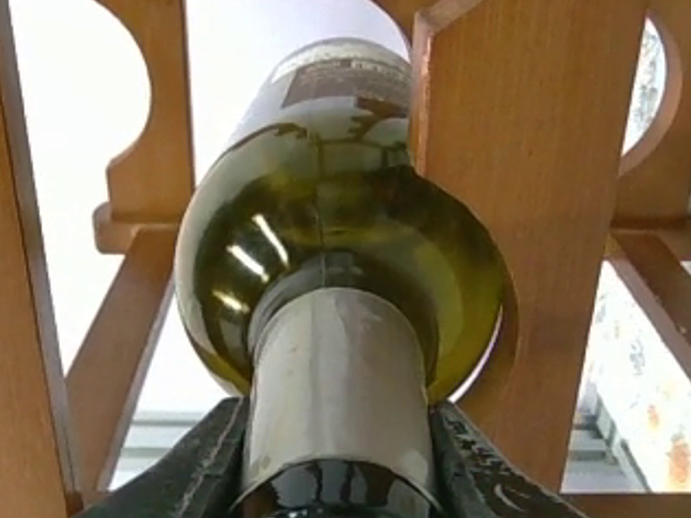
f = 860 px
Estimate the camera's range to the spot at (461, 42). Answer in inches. 5.7 in
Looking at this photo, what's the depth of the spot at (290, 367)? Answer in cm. 13.2 cm
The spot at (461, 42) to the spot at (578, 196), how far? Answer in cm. 3.6 cm
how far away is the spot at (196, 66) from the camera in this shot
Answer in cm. 50.1 cm
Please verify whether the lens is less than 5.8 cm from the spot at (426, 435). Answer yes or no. no
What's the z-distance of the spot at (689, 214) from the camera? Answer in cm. 38.0 cm
